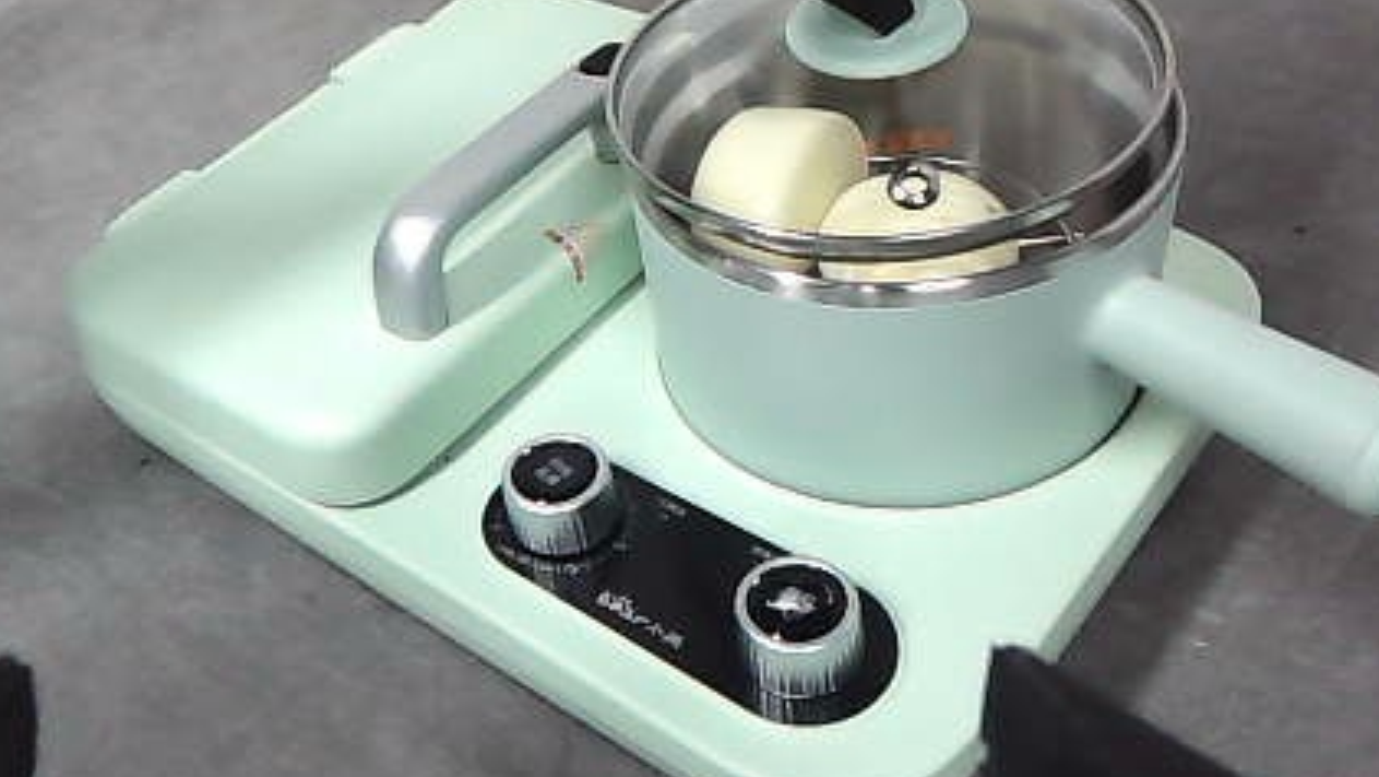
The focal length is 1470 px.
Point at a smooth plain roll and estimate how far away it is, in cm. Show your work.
Position in the image: (777, 168)
Opposite edges: (709, 146), (855, 183)
Apparent span = √((855 − 709)² + (183 − 146)²) = 151 px
Actual span ≈ 4.6 cm
Depth = focal length × actual span ÷ apparent span = 1470 × 4.6 ÷ 151 = 44.8 cm
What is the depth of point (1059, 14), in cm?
45.2
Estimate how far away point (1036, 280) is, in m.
0.378
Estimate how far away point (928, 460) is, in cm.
41.7
